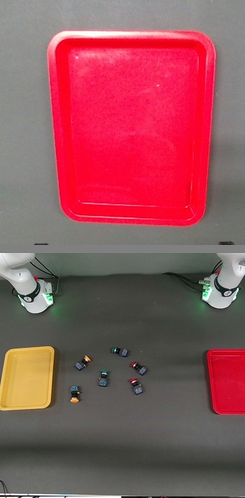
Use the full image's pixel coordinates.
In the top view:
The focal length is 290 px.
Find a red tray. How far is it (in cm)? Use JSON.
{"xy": [130, 127], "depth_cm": 50.8}
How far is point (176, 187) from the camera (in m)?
0.532
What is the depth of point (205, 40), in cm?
44.3
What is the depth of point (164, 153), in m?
0.517
